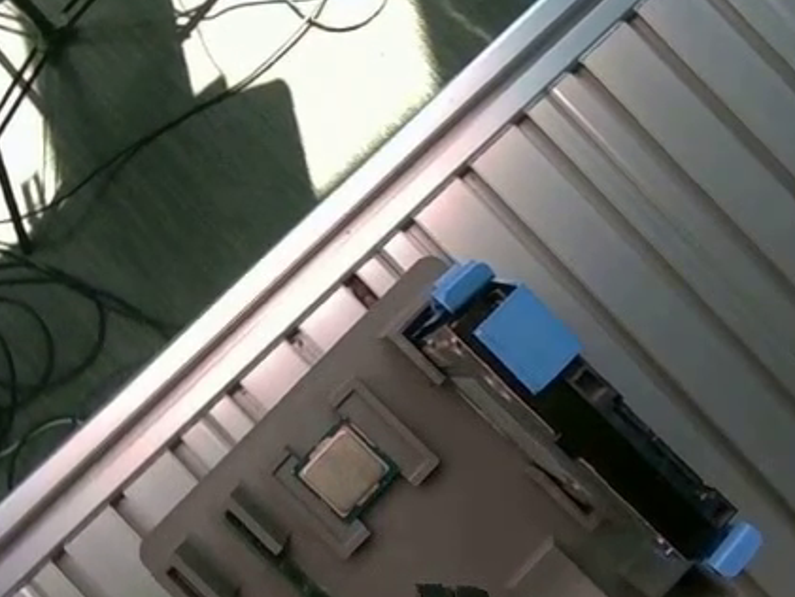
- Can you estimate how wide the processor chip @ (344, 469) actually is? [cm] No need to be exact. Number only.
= 3
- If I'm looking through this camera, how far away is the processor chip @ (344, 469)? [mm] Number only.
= 353
